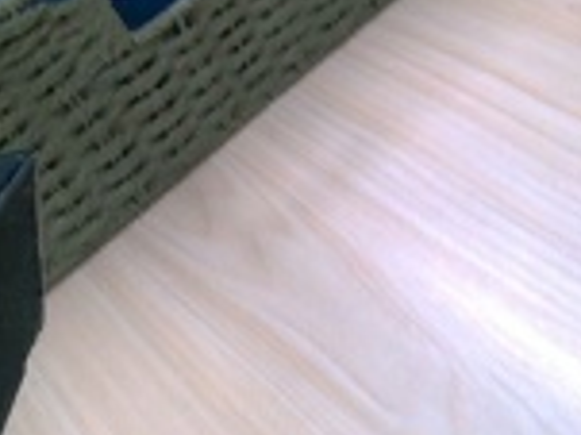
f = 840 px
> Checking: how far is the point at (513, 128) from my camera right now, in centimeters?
about 33.8 centimeters
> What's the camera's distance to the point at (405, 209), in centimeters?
about 33.0 centimeters
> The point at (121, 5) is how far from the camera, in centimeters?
about 39.2 centimeters
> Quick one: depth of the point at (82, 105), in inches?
about 12.9 inches
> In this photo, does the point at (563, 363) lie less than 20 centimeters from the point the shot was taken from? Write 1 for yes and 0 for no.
0
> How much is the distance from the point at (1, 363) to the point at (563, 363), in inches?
about 8.9 inches
